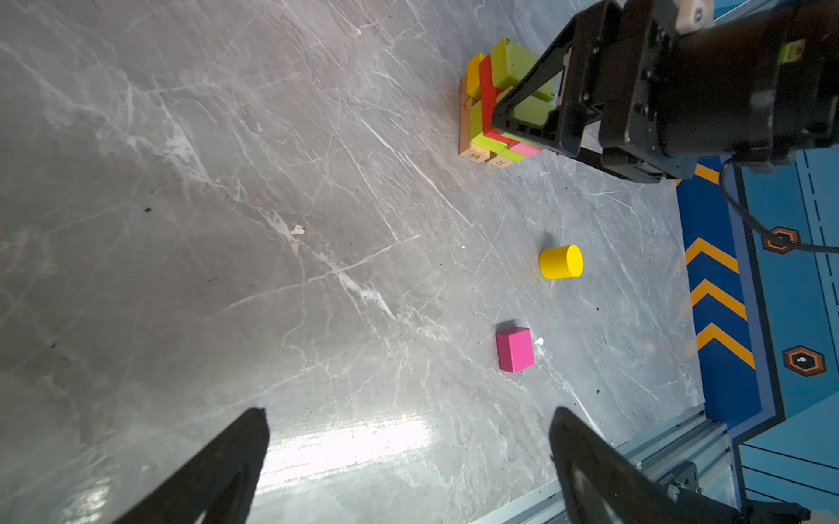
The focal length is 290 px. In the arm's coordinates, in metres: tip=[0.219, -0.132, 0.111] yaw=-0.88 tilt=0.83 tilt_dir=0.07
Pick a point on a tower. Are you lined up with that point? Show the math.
Tower: pixel (481, 131)
Spot straight below the gripper: (315, 373)
Error right in the image: about 0.117 m
Error up in the image: about 0.171 m
Image right, in the arm's axes = (cos(yaw), sin(yaw)) = (cos(-0.88), sin(-0.88)) = (0.637, -0.771)
Image up, in the arm's axes = (-sin(yaw), cos(yaw)) = (0.771, 0.637)
Move = error right * image right + error up * image up = 0.117 * (0.637, -0.771) + 0.171 * (0.771, 0.637) = (0.206, 0.019) m
Target = tip + move = (0.219, -0.132) + (0.206, 0.019) = (0.425, -0.113) m
Distance to move = sqrt(0.206^2 + 0.019^2) = 0.207 m
Lined up (within 0.02 m)? 0.207 >= 0.02, so no
